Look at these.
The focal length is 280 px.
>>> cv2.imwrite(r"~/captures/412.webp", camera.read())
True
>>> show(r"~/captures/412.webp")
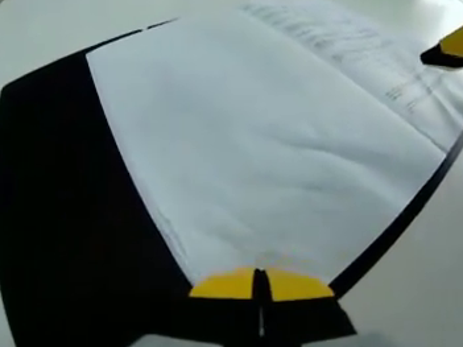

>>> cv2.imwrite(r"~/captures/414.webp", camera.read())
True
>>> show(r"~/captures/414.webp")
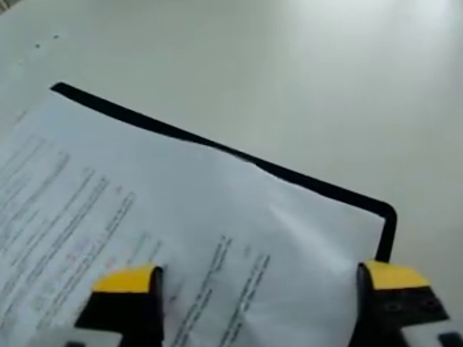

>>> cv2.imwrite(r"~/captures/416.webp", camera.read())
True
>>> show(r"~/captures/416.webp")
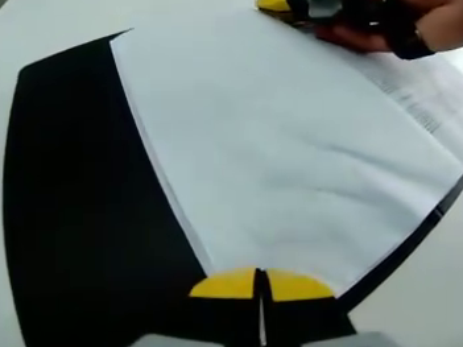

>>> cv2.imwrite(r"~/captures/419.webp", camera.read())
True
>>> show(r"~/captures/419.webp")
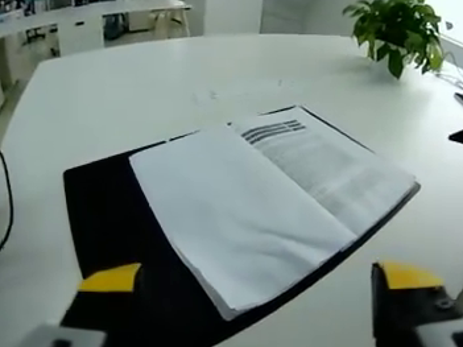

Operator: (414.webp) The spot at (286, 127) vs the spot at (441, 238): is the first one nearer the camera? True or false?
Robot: False.
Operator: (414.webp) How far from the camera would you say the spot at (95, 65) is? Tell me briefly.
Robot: The camera is 25.3 cm from the spot at (95, 65).
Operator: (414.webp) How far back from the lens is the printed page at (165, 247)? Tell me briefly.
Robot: It's roughly 13.5 cm from the lens.
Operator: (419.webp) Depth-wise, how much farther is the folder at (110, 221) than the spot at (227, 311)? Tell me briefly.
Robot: 7.7 cm, approximately.
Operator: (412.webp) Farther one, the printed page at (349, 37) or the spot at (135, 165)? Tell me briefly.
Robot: The printed page at (349, 37) is the farther one.
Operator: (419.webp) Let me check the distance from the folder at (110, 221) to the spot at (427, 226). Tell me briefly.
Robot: 43.5 cm
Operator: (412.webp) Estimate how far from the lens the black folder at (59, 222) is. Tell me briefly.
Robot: 14.0 cm or so.
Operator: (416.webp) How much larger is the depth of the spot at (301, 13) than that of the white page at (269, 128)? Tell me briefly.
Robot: Approximately 7.4 cm.
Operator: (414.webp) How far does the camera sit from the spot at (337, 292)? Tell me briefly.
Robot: The depth is 11.2 cm.
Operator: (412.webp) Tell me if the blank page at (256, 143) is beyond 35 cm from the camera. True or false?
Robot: False.
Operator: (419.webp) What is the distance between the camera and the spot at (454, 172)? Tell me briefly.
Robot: Its depth is about 42.9 cm.
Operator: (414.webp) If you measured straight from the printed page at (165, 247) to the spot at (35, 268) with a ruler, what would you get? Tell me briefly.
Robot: I'd say 8.6 cm.
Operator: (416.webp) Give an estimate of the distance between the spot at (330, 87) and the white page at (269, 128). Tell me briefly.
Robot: I get 7.2 cm.
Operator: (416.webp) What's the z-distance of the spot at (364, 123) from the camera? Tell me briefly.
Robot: Somewhere near 18.4 cm.
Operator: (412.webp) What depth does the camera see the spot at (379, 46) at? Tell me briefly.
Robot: 26.2 cm from the camera.
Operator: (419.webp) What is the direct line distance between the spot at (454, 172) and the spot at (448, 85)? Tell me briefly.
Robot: The distance is about 80.9 cm.
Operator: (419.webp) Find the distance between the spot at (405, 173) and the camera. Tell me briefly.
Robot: About 41.2 cm from the camera.
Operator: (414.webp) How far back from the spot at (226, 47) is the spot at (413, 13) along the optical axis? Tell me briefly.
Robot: Roughly 5.4 cm.
